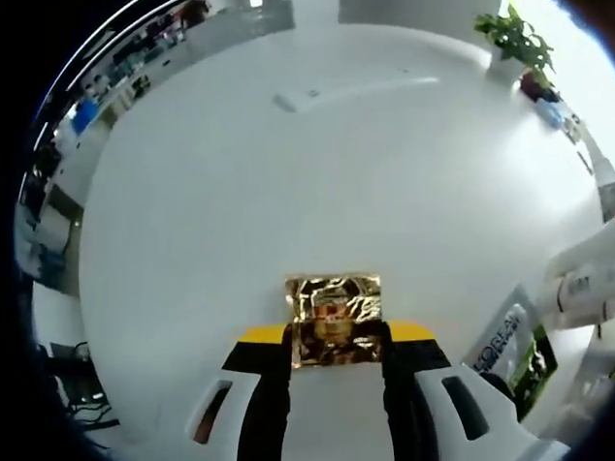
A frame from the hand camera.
Q1. Is the crinkled gold foil sachet at (336, 318) nearer the camera than the white round table at (290, 172), or is it the reverse?
A1. the crinkled gold foil sachet

Q2. please estimate depth for the surface at (324, 118)
A2. 20.4 cm

Q3. Please tell me the depth of the surface at (346, 160) as seen from the camera.
A3. 17.6 cm

Q4. closer to camera: the surface at (407, 152) or the surface at (479, 221)?
A4. the surface at (479, 221)

Q5. Determine whether the surface at (387, 190) or the surface at (381, 311) is closer to the camera.
A5. the surface at (381, 311)

Q6. dist the surface at (359, 273) to the white round table at (290, 172)?
A6. 10.3 cm

Q7. How far away from the viewer does the surface at (359, 273) sit?
A7. 13.5 cm

